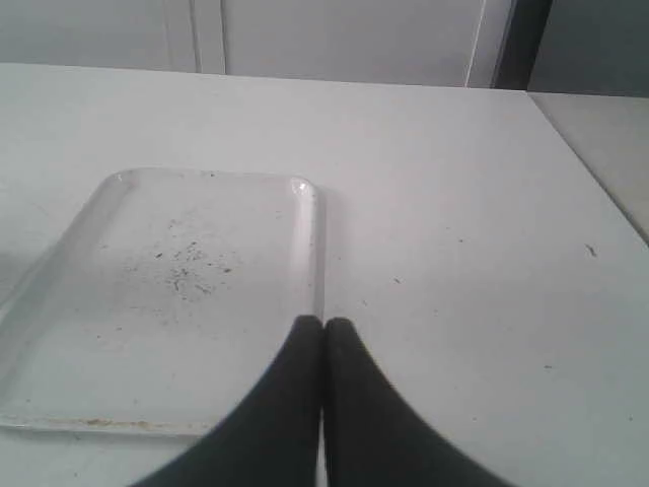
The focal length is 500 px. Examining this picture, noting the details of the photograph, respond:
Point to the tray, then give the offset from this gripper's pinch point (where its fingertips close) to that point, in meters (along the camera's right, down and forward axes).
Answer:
(61, 335), offset (-0.165, 0.040, 0.199)

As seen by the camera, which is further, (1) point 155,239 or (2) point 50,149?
(2) point 50,149

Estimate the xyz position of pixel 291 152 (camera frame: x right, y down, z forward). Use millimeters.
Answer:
(-34, -74, 534)

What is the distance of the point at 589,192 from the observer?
1.612 feet

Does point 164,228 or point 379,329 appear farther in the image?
point 164,228

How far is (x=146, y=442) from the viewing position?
0.869 ft

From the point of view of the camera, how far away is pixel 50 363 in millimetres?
301

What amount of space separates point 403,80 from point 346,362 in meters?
1.14

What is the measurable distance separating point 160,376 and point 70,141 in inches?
13.34

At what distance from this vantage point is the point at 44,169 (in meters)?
0.48

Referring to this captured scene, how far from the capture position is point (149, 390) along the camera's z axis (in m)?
0.29

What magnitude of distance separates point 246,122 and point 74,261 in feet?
0.91

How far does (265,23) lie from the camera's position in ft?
3.62

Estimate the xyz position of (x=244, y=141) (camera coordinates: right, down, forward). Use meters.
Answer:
(-0.086, -0.088, 0.548)

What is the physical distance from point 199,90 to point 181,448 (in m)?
0.50

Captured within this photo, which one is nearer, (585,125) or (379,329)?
(379,329)

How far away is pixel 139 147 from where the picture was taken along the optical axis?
0.53 metres

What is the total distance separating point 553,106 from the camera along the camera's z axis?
674mm
